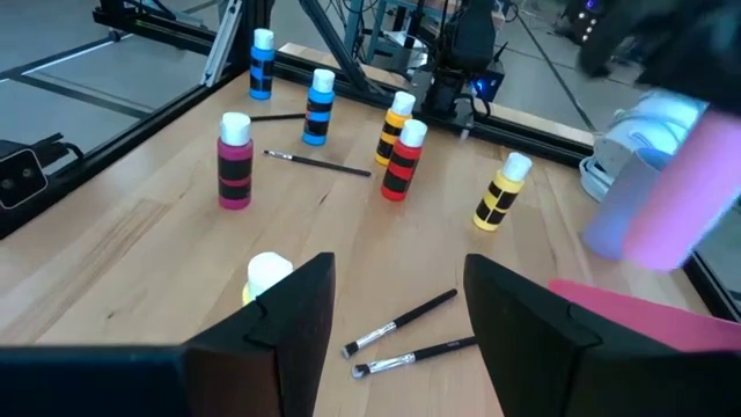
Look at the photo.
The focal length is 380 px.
Which side would I find the yellow bottle at 507,181 on relative to my fingers, left or right? Right.
The pink black-banded bottle at 235,143, left or right of the fingertips, and how much? Round it. Left 5 inches.
how far till the fingertips are even with the yellow bottle at 507,181
Round it. 12 inches.
How far does the TCP still need to travel forward to reach the level of the pink black-banded bottle at 235,143? Round it. 10 inches.
